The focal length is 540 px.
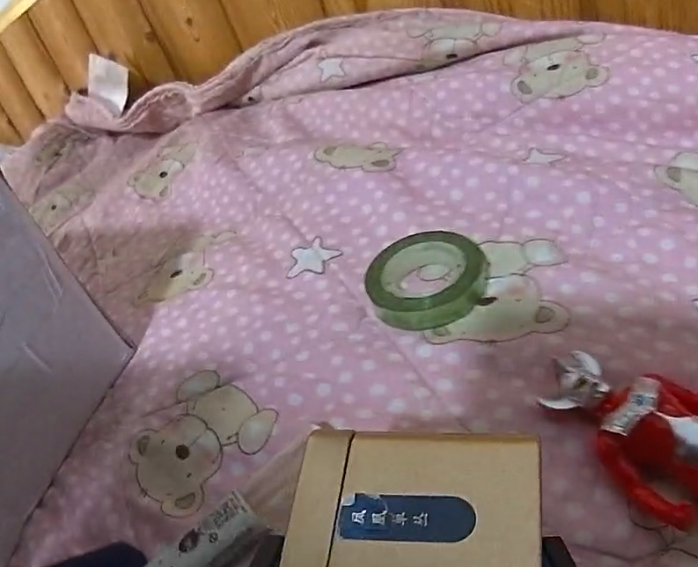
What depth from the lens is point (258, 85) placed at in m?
0.425

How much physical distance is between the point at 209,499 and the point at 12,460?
101mm

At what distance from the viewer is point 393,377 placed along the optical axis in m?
0.186

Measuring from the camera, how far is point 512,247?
8.43 inches

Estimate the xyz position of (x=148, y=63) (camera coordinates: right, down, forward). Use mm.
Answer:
(-201, -228, 490)

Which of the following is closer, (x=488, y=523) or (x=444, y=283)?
(x=488, y=523)

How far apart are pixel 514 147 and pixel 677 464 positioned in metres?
0.186

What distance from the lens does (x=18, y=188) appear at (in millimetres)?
515

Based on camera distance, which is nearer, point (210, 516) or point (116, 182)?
point (210, 516)

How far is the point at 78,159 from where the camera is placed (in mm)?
530

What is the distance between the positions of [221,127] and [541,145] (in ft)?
0.796

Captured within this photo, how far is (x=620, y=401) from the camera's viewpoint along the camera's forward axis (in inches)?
5.49

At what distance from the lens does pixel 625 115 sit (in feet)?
0.805

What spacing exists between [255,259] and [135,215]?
15.2 centimetres

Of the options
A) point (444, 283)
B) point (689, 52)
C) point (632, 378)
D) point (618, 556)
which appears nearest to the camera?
point (618, 556)

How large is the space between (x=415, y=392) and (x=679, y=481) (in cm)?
9.1

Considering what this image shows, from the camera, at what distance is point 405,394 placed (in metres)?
0.180

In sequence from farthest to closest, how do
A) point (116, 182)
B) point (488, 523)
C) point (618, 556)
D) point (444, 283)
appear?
point (116, 182)
point (444, 283)
point (618, 556)
point (488, 523)

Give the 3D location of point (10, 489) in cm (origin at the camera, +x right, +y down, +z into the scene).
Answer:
(-15.2, 7.9, 19.2)

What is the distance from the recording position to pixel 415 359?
7.51 inches

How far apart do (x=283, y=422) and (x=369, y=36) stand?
0.906 ft

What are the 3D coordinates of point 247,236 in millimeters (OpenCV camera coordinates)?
(-56, -27, 300)

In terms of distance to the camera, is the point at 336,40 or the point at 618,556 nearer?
the point at 618,556
